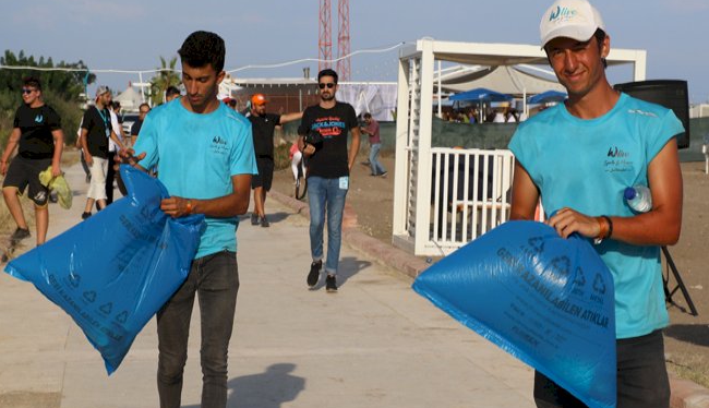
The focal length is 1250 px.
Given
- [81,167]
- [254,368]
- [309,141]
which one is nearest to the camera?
[254,368]

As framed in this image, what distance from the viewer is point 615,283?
371cm

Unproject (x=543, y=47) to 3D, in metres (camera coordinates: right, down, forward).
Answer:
(0.58, -0.48, 3.84)

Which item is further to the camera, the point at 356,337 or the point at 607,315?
the point at 356,337

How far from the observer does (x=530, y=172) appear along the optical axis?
386cm

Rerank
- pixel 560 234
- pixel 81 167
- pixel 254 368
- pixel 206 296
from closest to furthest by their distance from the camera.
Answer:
1. pixel 560 234
2. pixel 206 296
3. pixel 254 368
4. pixel 81 167

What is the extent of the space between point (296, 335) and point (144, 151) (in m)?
4.09

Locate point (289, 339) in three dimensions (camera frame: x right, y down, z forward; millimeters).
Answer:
(-463, 969, 8943)

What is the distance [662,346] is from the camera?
3817mm

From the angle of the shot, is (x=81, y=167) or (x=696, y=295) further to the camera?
(x=81, y=167)

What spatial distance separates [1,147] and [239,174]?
115ft

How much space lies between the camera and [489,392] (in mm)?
7264

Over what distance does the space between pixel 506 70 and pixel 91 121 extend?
22.8 meters

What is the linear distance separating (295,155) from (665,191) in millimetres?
19966

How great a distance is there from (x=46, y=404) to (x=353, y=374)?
1.91 m

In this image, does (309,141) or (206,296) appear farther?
(309,141)

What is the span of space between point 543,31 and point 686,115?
20.4ft

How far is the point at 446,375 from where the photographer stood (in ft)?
25.4

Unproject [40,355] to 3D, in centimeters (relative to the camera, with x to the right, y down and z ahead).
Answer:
(-205, 99, 821)

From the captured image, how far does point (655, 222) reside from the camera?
11.7ft

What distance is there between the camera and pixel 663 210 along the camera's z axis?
3.59 meters

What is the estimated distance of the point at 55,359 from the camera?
807 centimetres

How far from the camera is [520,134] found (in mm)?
3878
